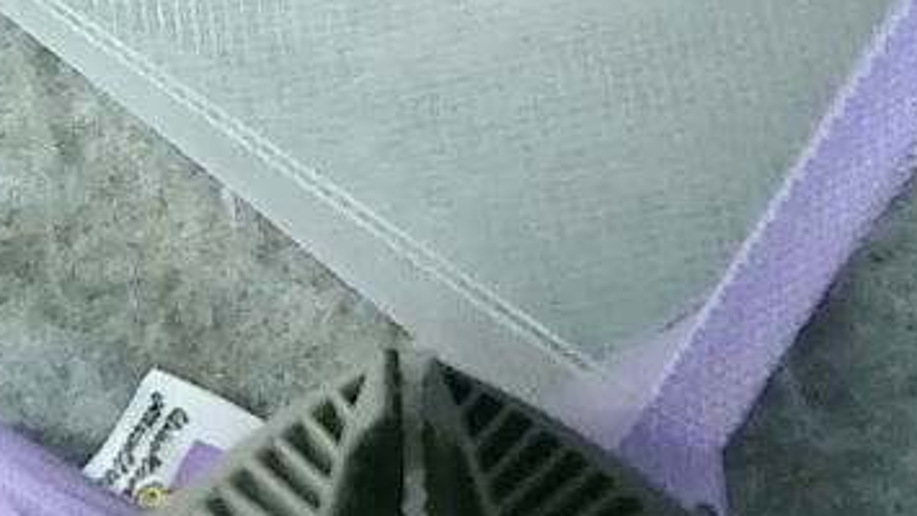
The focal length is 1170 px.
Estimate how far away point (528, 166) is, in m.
0.15
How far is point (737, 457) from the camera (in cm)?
13.8
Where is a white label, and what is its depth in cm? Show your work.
Location: (166, 439)
Edge pixels: (137, 499), (207, 392)
Span in pixels = √((207 − 137)² + (499 − 392)²) = 128 px
True span ≈ 1.5 cm
Depth = focal length × true span / span in pixels = 1170 × 1.5 / 128 = 13.7 cm
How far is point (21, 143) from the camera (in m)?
0.15
